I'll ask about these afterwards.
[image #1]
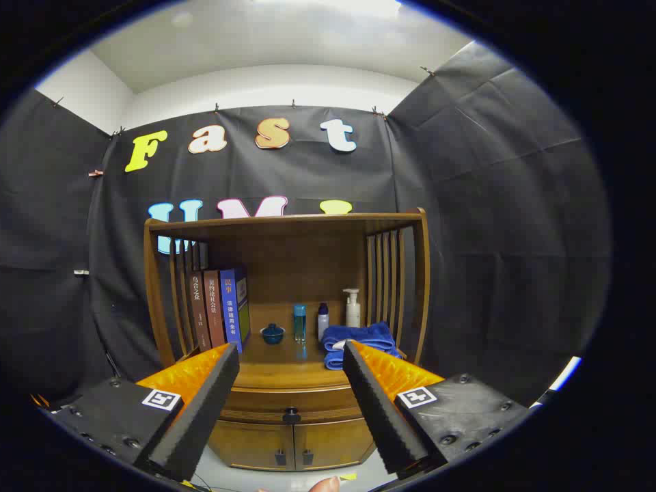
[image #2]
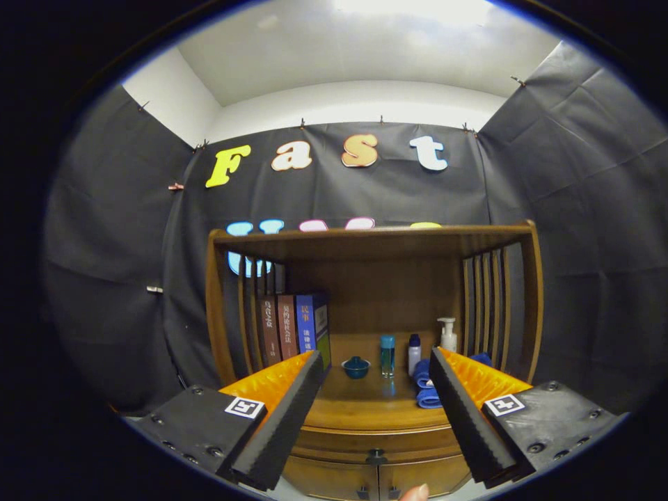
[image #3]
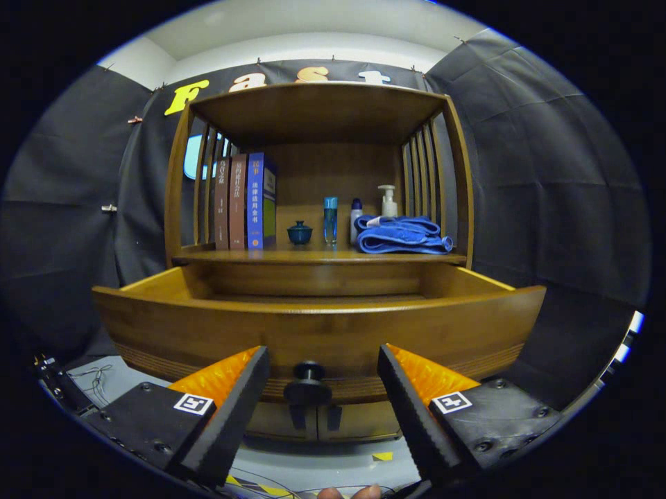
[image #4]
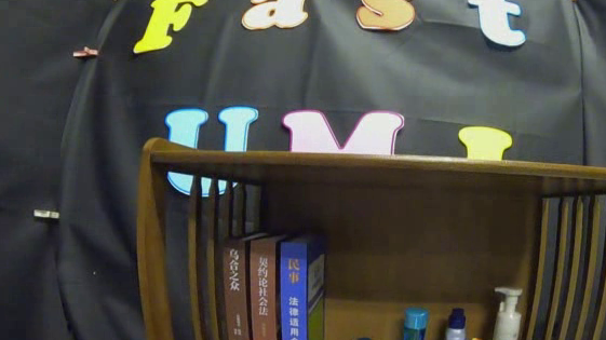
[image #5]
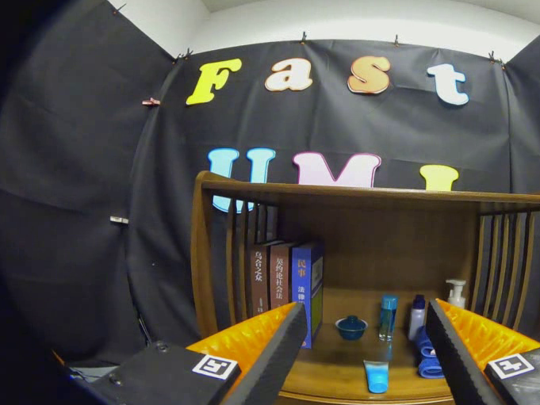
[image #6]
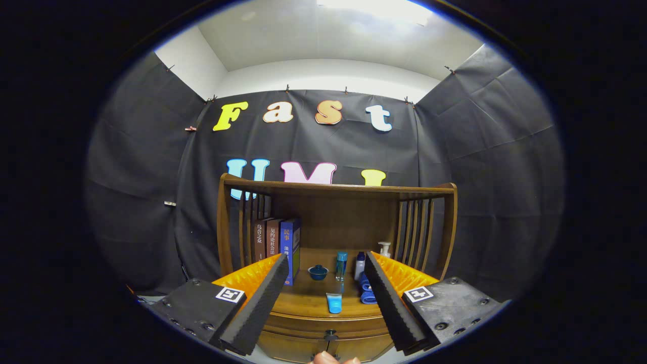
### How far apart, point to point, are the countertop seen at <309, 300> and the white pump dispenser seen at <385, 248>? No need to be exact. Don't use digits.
Thirty-three centimetres.

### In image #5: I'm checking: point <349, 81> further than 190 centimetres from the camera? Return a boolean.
False

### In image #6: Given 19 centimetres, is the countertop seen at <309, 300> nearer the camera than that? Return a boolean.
False

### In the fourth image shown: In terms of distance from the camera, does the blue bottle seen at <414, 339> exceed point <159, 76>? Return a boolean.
False

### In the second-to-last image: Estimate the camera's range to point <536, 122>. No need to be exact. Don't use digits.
Sixty-one centimetres.

